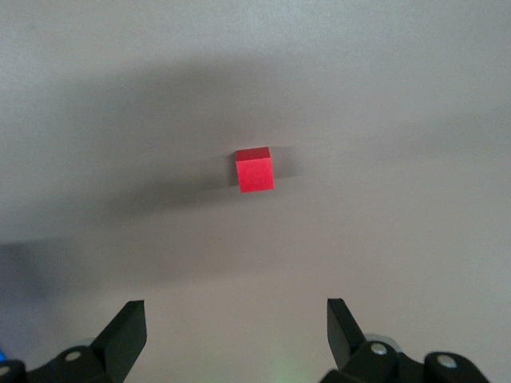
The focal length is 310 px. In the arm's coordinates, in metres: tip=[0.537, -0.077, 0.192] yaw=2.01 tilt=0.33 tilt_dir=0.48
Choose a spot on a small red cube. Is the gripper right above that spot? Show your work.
Small red cube: pixel (254, 167)
Spot straight below the gripper: (242, 182)
Error right in the picture ~ 0.012 m
Error up in the picture ~ 0.014 m
Picture right, in the arm's axes = (cos(yaw), sin(yaw)) = (cos(2.01), sin(2.01)) = (-0.425, 0.905)
Picture up, in the arm's axes = (-sin(yaw), cos(yaw)) = (-0.905, -0.425)
Move = error right * picture right + error up * picture up = 0.012 * (-0.425, 0.905) + 0.014 * (-0.905, -0.425) = (-0.018, 0.005) m
New position = tip + move = (0.537, -0.077) + (-0.018, 0.005) = (0.519, -0.072) m
Length of the move = sqrt((-0.018)**2 + 0.005**2) = 0.019 m
Lined up (within 0.02 m)? 0.019 < 0.02, so yes
